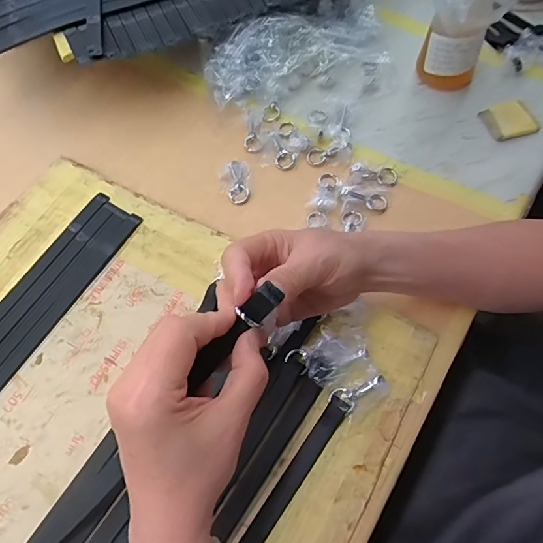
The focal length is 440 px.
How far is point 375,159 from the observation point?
0.49 metres

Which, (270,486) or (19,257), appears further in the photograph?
(19,257)

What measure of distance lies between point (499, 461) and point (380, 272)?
310 millimetres

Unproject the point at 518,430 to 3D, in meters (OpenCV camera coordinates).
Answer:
(0.295, 0.190, 0.527)

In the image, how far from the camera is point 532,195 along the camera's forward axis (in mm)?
460

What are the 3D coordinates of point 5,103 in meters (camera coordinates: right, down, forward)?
(-0.332, -0.210, 0.552)

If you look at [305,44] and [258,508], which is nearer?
[258,508]

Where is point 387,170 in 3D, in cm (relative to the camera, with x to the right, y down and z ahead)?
(12.6, -10.9, 47.9)

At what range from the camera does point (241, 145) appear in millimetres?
505

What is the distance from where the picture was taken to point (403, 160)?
1.606 feet

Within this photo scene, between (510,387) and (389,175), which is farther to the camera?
(510,387)

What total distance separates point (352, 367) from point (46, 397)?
0.890 ft

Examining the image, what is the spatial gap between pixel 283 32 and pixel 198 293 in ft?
1.08

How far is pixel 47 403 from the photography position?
0.39 metres

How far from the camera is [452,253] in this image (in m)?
0.36

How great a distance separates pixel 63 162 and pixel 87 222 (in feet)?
0.31

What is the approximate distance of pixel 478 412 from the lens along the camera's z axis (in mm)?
548

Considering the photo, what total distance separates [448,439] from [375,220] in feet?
0.91

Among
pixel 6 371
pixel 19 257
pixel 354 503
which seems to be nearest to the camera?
pixel 354 503

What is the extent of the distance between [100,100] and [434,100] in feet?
1.35

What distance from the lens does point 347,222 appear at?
44.7cm

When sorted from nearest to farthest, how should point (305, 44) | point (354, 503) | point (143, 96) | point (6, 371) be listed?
point (354, 503) → point (6, 371) → point (305, 44) → point (143, 96)

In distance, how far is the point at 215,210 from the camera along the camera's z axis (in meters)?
0.47
